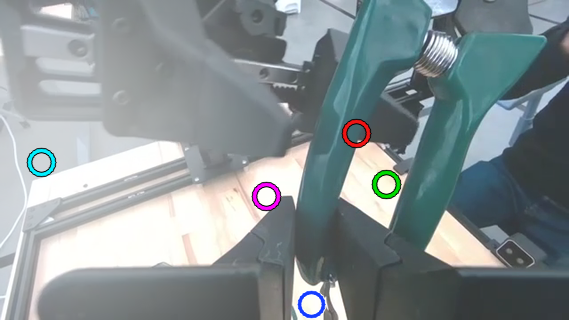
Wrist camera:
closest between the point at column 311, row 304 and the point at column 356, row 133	the point at column 356, row 133
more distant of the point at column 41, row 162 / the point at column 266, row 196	the point at column 41, row 162
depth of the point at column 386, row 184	60.0 cm
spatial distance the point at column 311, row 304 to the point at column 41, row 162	229.8 cm
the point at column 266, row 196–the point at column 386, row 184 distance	25.1 cm
